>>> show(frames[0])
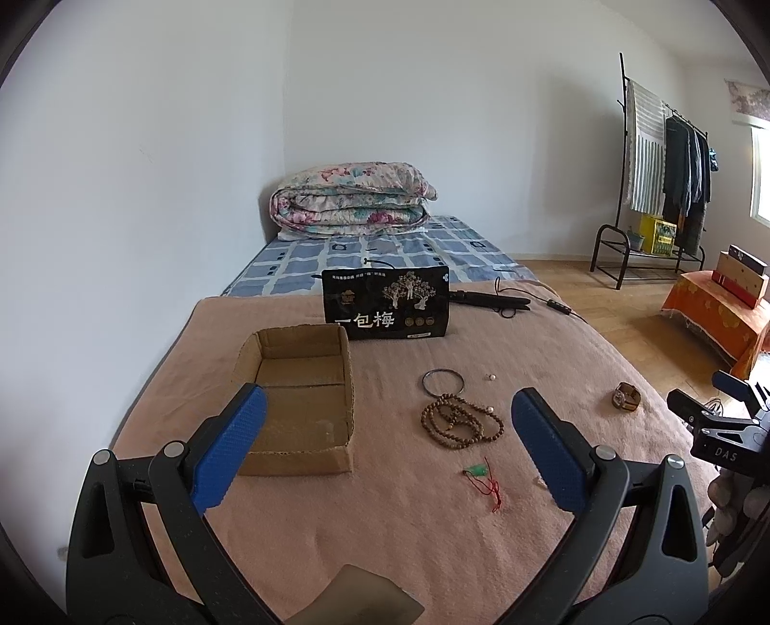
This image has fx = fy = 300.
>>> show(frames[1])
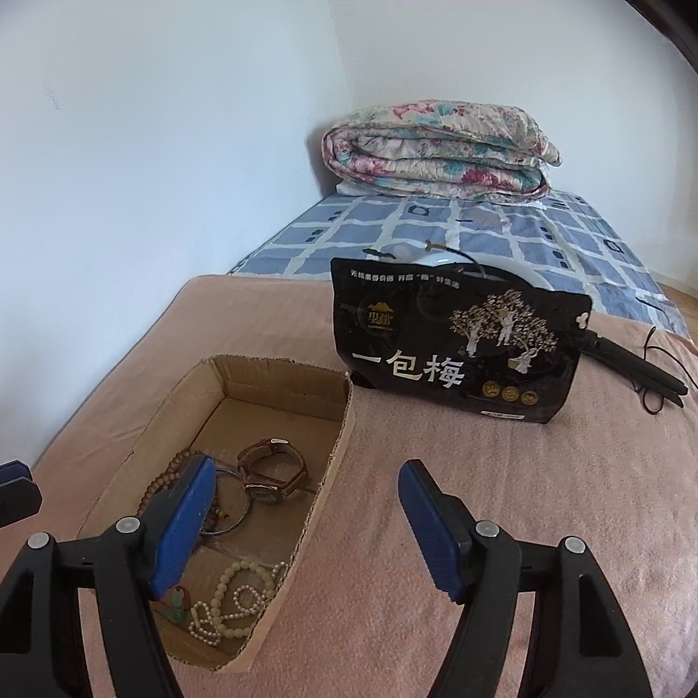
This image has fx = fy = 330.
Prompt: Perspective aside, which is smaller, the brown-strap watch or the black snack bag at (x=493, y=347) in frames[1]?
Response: The brown-strap watch.

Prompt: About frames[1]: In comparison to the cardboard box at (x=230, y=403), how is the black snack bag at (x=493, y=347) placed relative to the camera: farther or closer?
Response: Closer.

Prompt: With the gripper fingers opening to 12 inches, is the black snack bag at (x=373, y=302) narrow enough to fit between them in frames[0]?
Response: Yes.

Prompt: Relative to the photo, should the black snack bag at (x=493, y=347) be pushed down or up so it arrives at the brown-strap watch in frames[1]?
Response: Down.

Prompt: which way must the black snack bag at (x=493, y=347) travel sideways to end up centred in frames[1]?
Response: Left.

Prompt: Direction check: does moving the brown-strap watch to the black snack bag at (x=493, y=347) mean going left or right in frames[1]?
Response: Right.

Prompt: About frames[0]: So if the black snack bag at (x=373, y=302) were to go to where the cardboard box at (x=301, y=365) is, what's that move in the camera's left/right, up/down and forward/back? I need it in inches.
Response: Left 5 inches, down 4 inches, back 2 inches.

